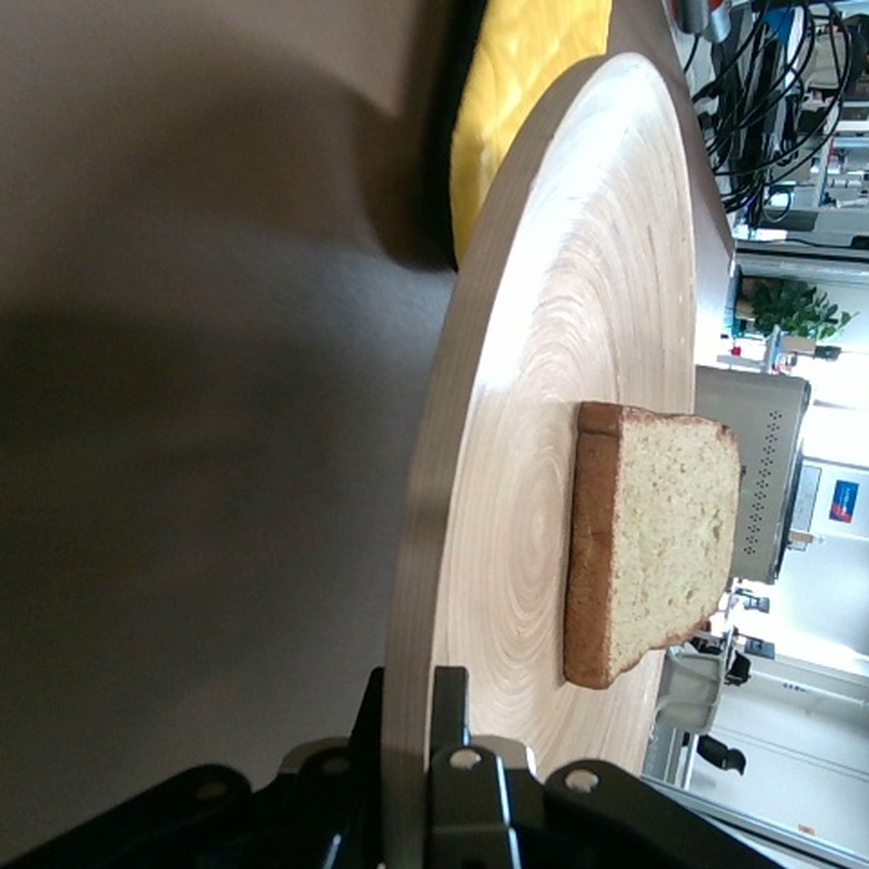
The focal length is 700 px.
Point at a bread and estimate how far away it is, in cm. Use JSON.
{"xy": [658, 475], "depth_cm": 29.3}
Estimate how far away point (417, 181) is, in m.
0.29
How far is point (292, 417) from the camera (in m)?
0.24
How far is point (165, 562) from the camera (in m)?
0.20
